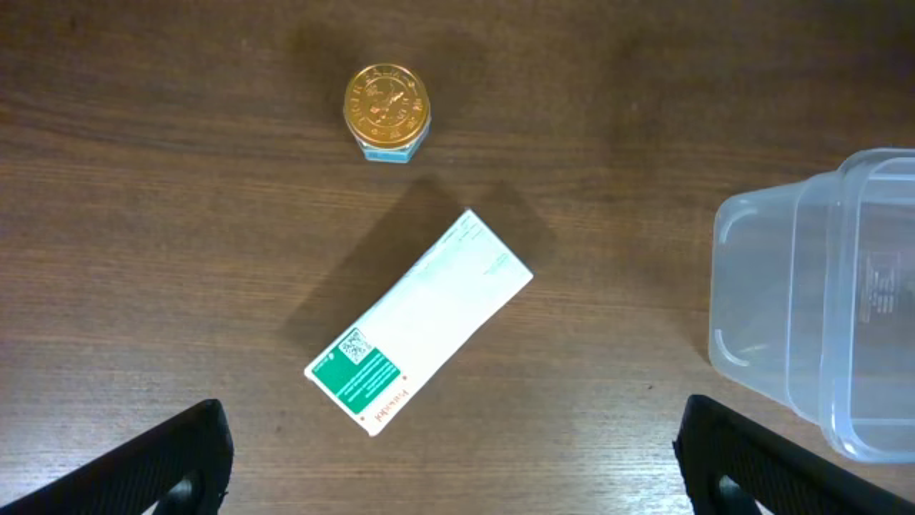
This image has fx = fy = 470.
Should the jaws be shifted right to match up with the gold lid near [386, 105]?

no

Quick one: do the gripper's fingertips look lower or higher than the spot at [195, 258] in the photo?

lower

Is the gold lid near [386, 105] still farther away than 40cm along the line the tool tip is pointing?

no

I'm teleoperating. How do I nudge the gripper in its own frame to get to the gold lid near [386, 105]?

left by 3.4cm, up by 4.1cm, forward by 15.6cm

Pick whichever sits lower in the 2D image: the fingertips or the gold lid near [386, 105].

the fingertips

